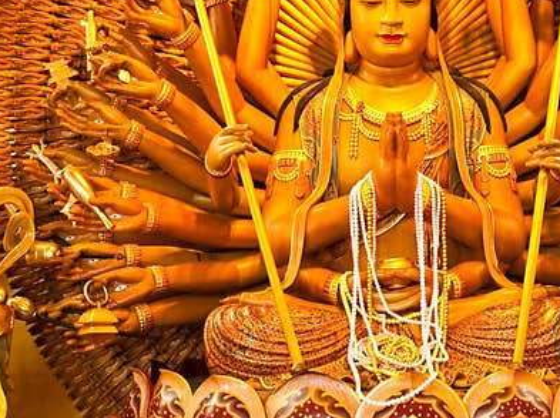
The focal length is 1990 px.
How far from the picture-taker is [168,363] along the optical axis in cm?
446

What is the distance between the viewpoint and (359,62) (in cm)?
448

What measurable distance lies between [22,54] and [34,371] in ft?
2.42

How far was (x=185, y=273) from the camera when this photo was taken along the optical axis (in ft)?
14.4

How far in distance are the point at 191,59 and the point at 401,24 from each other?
494 millimetres

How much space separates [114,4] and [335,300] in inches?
35.6

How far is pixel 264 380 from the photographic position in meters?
3.99

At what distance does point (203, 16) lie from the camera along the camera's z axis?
14.0 ft

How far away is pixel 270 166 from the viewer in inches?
174

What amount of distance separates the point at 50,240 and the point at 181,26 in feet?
1.85

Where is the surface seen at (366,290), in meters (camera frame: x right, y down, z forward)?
(0.18, 0.17, 4.15)

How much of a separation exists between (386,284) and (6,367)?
82 centimetres

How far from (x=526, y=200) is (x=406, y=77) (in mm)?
381

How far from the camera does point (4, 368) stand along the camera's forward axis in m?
4.20

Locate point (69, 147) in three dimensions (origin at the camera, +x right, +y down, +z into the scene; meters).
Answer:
(-0.47, -0.14, 4.51)

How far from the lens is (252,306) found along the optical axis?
4.13m

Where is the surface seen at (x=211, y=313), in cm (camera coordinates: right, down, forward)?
(-14, 22, 425)

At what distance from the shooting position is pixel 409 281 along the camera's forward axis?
420cm
